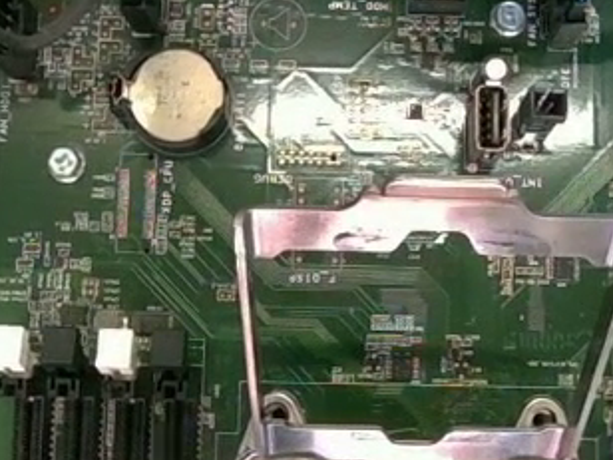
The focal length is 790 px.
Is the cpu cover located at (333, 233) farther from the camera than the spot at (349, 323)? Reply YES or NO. NO
